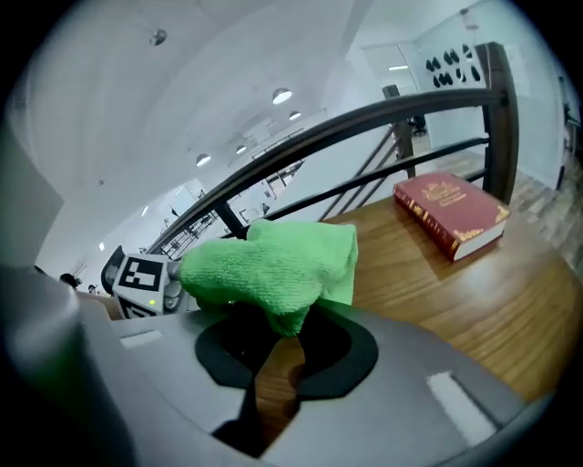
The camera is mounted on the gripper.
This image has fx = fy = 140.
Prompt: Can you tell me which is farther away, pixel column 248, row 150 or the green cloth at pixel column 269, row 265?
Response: pixel column 248, row 150

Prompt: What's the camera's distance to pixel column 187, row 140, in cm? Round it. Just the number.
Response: 329

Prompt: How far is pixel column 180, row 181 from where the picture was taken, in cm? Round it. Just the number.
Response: 418

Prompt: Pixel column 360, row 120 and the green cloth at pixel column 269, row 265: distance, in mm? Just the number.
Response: 489

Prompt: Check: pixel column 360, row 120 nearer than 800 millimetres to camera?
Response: Yes

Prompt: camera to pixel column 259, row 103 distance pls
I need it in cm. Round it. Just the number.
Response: 362

